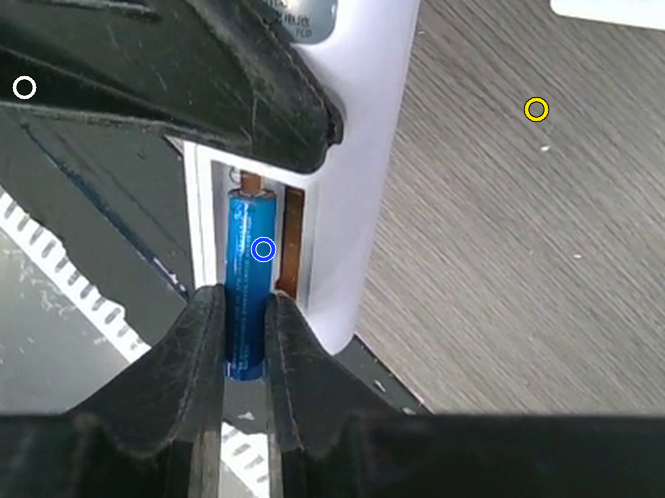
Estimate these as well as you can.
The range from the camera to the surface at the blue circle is 5.3 inches.
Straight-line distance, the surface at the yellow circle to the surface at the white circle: 8.3 inches.
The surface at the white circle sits 4.6 inches from the camera.
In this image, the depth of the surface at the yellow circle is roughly 10.7 inches.
